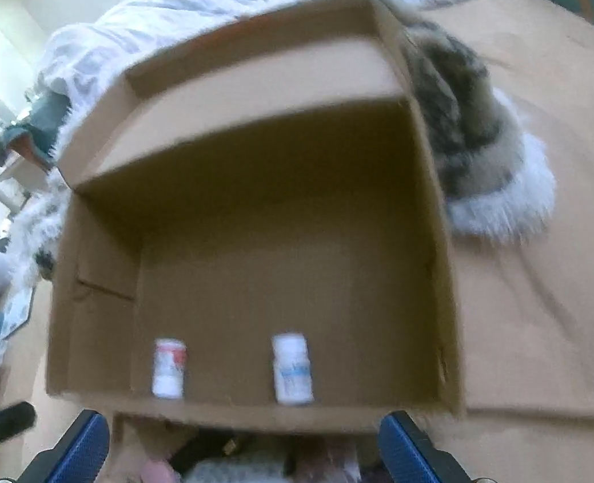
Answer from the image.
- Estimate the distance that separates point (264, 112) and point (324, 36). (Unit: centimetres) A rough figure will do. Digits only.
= 17
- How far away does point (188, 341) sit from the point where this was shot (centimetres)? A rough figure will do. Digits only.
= 29
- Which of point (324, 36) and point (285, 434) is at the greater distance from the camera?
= point (324, 36)
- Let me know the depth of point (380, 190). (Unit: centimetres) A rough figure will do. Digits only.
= 29
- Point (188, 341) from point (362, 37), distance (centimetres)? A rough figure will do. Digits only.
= 33
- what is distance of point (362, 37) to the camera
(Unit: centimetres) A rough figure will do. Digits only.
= 30
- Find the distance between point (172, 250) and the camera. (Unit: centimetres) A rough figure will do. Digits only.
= 34
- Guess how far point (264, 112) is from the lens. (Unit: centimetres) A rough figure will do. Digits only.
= 23
